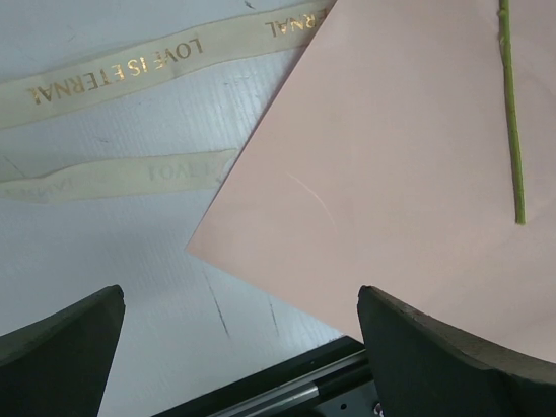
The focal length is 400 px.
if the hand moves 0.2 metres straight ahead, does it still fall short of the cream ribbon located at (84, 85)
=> No.
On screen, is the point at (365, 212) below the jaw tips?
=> No.
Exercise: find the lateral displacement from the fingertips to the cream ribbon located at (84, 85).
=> 96 millimetres left.
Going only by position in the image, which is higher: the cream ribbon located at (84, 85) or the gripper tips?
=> The cream ribbon located at (84, 85).
